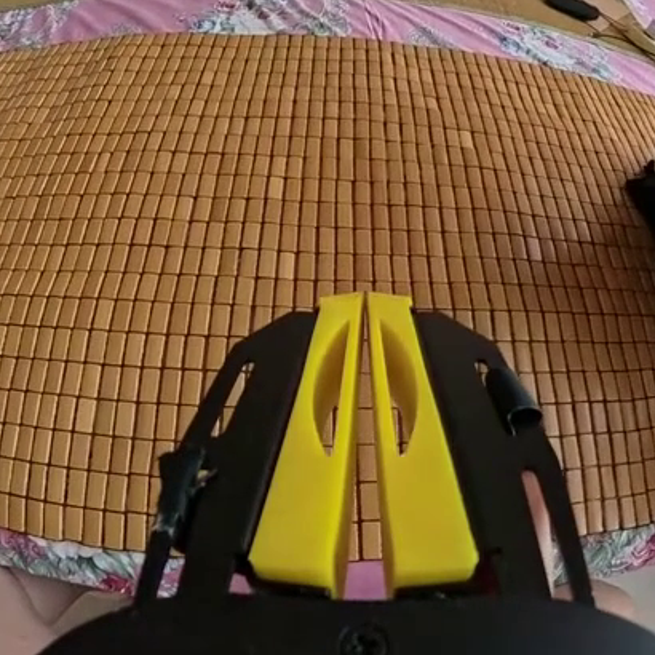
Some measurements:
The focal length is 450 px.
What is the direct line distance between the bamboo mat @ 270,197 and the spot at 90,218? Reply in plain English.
Approximately 25.0 centimeters.
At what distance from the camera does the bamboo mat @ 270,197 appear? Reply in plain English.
The camera is 58.0 centimeters from the bamboo mat @ 270,197.
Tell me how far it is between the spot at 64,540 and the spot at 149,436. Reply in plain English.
Best guess: 15.1 centimeters.
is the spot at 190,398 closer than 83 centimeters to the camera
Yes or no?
Yes.
